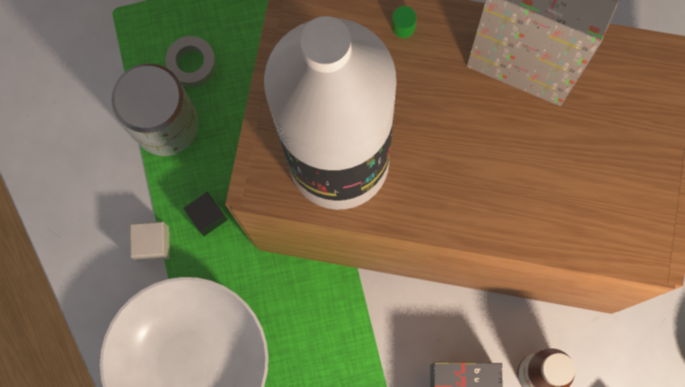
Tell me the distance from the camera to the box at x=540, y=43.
830 millimetres.
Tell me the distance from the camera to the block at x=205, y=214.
1145 millimetres.
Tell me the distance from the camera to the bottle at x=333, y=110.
678 millimetres.
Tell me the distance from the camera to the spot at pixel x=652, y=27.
1211 millimetres.
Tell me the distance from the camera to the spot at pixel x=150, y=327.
1144 millimetres.
